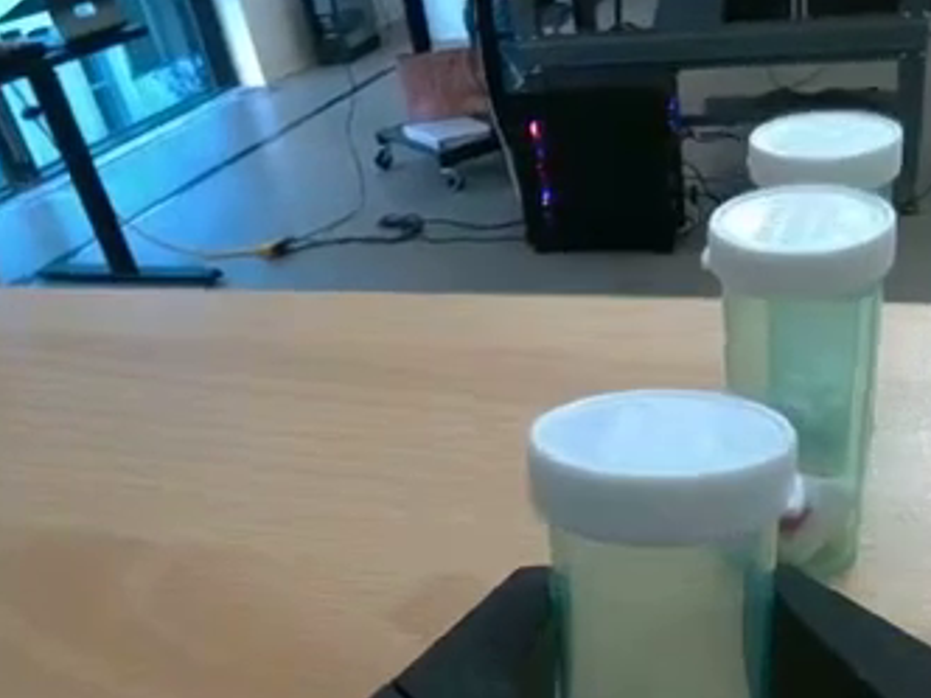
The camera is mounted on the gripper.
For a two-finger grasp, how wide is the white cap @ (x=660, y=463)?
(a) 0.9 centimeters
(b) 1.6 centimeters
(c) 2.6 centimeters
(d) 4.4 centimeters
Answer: (c)
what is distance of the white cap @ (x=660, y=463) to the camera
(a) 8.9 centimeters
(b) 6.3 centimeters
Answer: (a)
